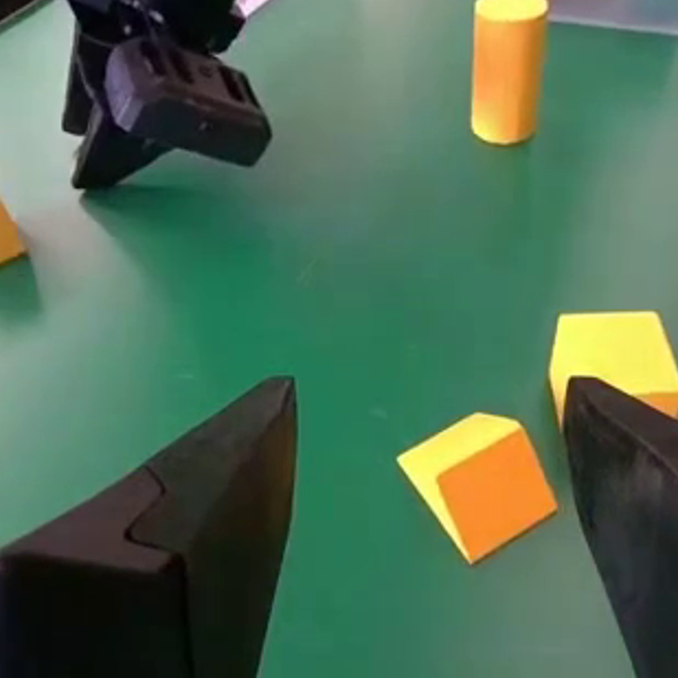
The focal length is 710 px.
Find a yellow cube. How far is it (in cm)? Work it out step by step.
Position in the image: (617, 358)
Endpoints: (550, 371), (675, 361)
Apparent size = √((675 − 550)² + (371 − 361)²) = 125 px
Actual size ≈ 3.6 cm
Depth = focal length × actual size ÷ apparent size = 710 × 3.6 ÷ 125 = 20.4 cm
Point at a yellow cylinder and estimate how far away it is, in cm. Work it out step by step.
Position in the image: (507, 66)
Endpoints: (471, 65), (539, 67)
Apparent size = √((539 − 471)² + (67 − 65)²) = 68 px
Actual size ≈ 2.9 cm
Depth = focal length × actual size ÷ apparent size = 710 × 2.9 ÷ 68 = 30.3 cm
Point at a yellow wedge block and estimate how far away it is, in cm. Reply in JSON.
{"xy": [477, 481], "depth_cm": 19.3}
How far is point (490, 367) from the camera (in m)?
0.242
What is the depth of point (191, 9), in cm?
28.6
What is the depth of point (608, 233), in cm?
28.4
